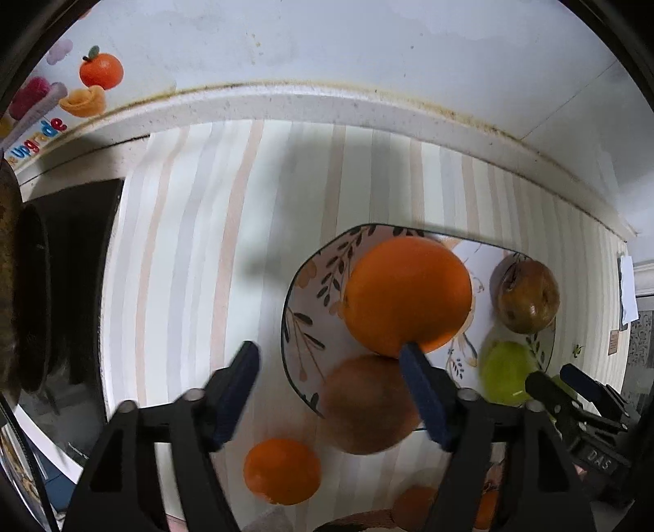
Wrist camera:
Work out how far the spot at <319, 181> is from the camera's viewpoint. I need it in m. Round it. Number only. 0.21
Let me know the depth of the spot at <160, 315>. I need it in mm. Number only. 186
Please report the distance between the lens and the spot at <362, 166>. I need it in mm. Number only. 215
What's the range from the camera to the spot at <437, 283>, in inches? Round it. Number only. 5
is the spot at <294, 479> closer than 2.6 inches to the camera no
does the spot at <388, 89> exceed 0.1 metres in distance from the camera yes
